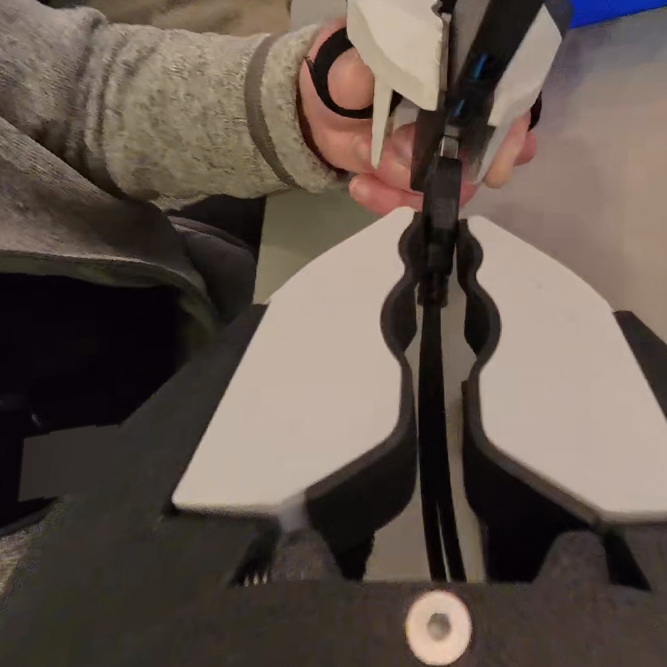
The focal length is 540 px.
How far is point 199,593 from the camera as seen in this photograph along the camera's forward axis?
65 mm

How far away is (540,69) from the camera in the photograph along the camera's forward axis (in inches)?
5.22

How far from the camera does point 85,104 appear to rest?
0.39 meters

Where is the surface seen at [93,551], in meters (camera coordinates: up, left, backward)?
(-0.023, 0.025, -0.070)

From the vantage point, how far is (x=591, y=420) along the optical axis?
7.2 cm

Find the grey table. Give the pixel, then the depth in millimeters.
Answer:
[665, 137], 272 millimeters

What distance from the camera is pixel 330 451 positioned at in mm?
75

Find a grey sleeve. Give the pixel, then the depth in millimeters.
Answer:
(75, 95), 390 millimeters

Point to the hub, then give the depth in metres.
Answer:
[477, 73], 0.108 metres

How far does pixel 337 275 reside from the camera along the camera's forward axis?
0.343 feet

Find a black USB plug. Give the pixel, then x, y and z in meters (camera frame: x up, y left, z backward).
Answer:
(439, 199), at (0.034, -0.027, -0.128)

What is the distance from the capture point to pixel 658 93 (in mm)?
286

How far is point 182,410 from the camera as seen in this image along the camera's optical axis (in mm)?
84

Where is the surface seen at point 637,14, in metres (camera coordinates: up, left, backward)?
(0.228, -0.217, -0.319)
